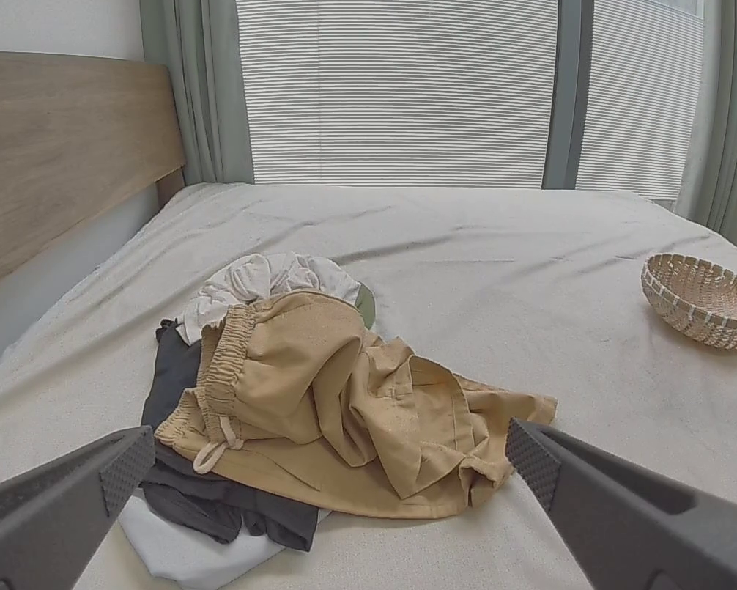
> Depth to the spot at pixel (200,286), please.
About 68.0 cm from the camera.
> So which is further, the spot at pixel (464,28) or the spot at pixel (460,344)?
Probably the spot at pixel (464,28).
> The spot at pixel (43,398) is how far from the camera?
The camera is 39.7 cm from the spot at pixel (43,398).
> the depth at the spot at pixel (444,323)?
65.0 cm, roughly.
